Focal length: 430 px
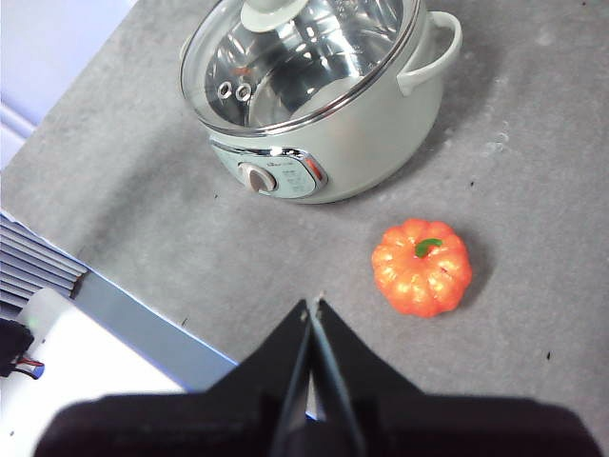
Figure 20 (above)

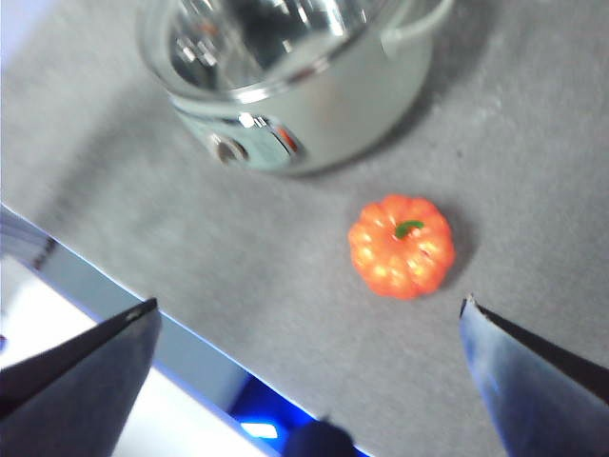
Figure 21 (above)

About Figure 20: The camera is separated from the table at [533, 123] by 42cm.
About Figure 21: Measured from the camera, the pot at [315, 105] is 32cm away.
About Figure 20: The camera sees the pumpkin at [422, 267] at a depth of 34cm.
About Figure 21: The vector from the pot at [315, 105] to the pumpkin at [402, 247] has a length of 12cm.
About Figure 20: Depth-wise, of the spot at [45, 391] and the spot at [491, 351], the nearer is the spot at [491, 351].
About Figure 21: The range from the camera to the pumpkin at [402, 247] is 32cm.
